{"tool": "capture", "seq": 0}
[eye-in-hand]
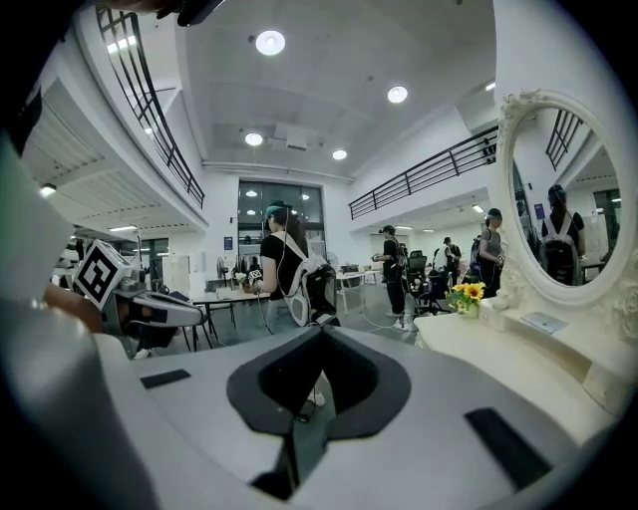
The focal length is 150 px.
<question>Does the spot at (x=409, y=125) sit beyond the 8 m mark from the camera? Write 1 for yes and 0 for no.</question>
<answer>0</answer>
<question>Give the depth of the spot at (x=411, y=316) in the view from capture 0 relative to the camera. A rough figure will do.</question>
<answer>2.3 m</answer>
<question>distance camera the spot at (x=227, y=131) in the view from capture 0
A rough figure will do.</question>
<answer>3.6 m</answer>
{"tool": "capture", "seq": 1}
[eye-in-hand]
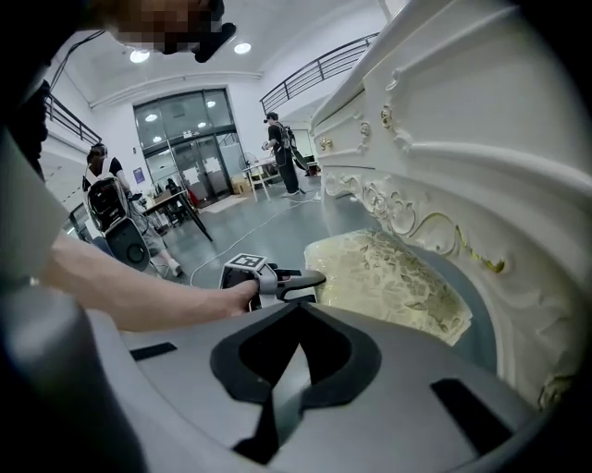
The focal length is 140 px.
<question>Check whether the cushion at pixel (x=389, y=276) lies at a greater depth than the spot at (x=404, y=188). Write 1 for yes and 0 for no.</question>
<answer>1</answer>
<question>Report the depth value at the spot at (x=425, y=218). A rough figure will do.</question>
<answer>0.1 m</answer>
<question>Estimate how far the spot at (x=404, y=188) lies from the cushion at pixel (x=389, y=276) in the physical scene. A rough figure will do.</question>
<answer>0.2 m</answer>
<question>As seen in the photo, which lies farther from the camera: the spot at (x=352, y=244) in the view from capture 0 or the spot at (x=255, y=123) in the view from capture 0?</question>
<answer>The spot at (x=352, y=244) in the view from capture 0</answer>
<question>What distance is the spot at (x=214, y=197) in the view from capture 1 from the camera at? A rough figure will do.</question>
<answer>4.6 m</answer>
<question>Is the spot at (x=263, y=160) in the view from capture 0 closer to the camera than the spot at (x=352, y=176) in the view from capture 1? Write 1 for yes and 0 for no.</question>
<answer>0</answer>
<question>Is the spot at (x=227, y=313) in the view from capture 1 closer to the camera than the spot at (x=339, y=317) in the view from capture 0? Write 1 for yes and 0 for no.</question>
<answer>1</answer>
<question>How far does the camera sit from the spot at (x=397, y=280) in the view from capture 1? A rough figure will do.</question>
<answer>0.2 m</answer>
